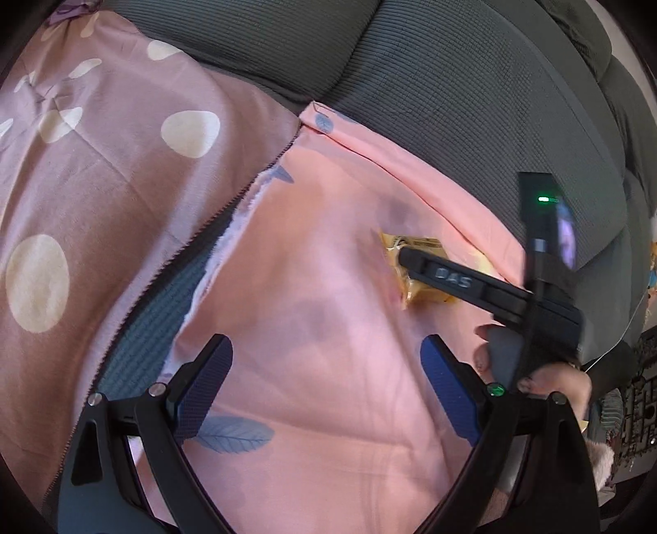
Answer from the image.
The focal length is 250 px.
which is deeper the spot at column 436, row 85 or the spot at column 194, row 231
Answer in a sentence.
Between the spot at column 436, row 85 and the spot at column 194, row 231, the greater distance from the camera belongs to the spot at column 436, row 85.
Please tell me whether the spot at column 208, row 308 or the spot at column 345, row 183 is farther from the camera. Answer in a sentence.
Between the spot at column 345, row 183 and the spot at column 208, row 308, the one that lies farther from the camera is the spot at column 345, row 183.
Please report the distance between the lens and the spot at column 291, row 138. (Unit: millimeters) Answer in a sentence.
In this image, the depth of the spot at column 291, row 138 is roughly 272 mm.
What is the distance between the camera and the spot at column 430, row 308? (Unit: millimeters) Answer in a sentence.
The spot at column 430, row 308 appears at a camera distance of 242 mm.
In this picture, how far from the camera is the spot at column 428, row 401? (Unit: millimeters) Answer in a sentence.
The z-distance from the camera to the spot at column 428, row 401 is 192 mm.
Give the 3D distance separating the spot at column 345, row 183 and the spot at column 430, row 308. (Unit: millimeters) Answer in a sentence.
The spot at column 430, row 308 lies at a distance from the spot at column 345, row 183 of about 155 mm.
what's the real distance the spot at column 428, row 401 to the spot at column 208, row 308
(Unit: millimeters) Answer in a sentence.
The spot at column 428, row 401 and the spot at column 208, row 308 are 195 mm apart.
